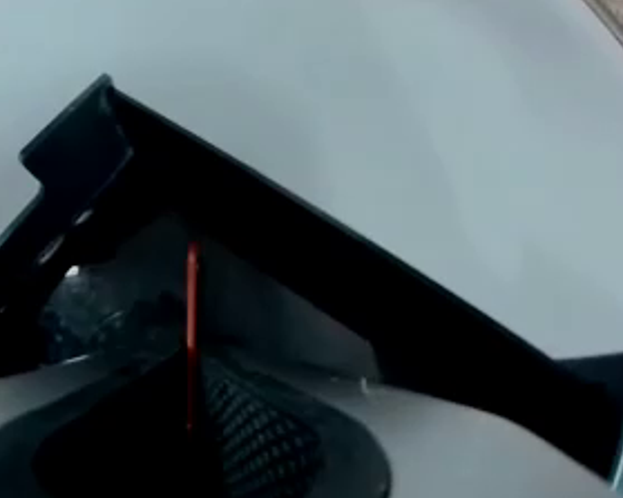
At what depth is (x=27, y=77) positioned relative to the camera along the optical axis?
12.8 cm

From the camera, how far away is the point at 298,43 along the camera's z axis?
0.567ft

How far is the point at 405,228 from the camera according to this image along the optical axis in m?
0.155

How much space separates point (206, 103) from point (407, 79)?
0.376 ft

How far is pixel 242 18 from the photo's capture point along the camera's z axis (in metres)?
0.170

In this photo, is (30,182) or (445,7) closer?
(30,182)

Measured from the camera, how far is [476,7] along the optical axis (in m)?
0.223

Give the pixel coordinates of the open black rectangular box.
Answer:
(367, 284)

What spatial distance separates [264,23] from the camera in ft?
0.566

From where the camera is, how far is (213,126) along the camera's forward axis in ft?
0.482

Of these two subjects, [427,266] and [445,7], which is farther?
[445,7]

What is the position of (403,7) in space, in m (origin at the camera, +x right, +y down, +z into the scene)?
(0.074, -0.159, 0.203)

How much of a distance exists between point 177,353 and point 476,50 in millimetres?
248

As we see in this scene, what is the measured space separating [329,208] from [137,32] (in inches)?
5.97

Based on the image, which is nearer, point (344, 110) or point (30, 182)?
point (30, 182)

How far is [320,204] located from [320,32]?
112mm

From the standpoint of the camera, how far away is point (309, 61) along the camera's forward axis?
0.170 meters

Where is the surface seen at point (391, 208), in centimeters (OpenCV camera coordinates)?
(3.6, -1.7, 15.6)

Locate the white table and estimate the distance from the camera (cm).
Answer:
(367, 39), 18.5 cm
